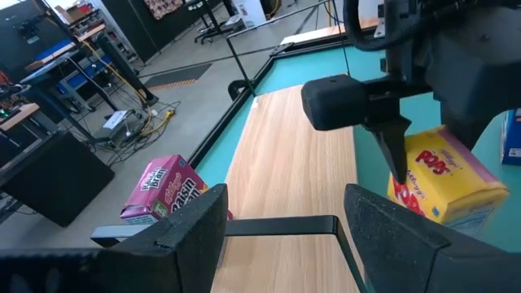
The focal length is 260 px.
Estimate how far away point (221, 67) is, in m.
3.55
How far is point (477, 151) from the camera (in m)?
0.32
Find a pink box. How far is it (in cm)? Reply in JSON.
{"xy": [171, 184], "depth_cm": 25.9}
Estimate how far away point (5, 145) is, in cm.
224.0
